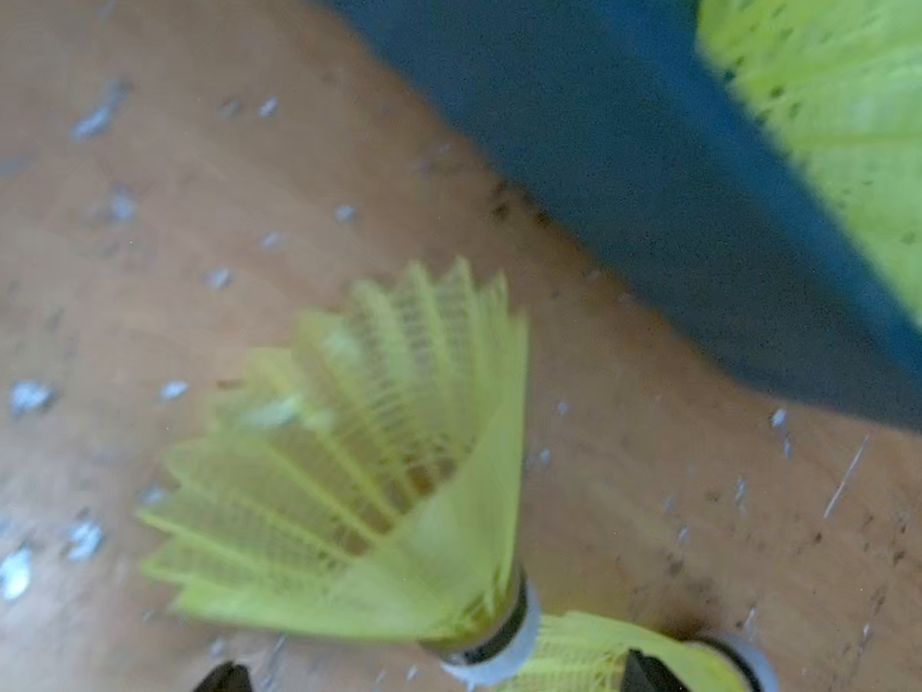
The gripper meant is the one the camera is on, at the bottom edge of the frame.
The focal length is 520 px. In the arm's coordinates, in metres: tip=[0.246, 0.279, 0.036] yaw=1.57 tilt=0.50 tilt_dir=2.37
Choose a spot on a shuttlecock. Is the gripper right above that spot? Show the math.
Shuttlecock: pixel (339, 518)
Going straight down, the gripper lands at: (383, 622)
Error right in the picture: about -0.009 m
Error up in the picture: about 0.023 m
Picture right, in the arm's axes = (cos(yaw), sin(yaw)) = (cos(1.57), sin(1.57)) = (0.001, 1.000)
Picture up, in the arm's axes = (-sin(yaw), cos(yaw)) = (-1.000, 0.001)
Move = error right * picture right + error up * picture up = -0.009 * (0.001, 1.000) + 0.023 * (-1.000, 0.001) = (-0.023, -0.009) m
Target = tip + move = (0.246, 0.279) + (-0.023, -0.009) = (0.223, 0.270) m
Distance to move = sqrt((-0.023)^2 + (-0.009)^2) = 0.025 m
Lined up (within 0.02 m)? 0.025 >= 0.02, so no
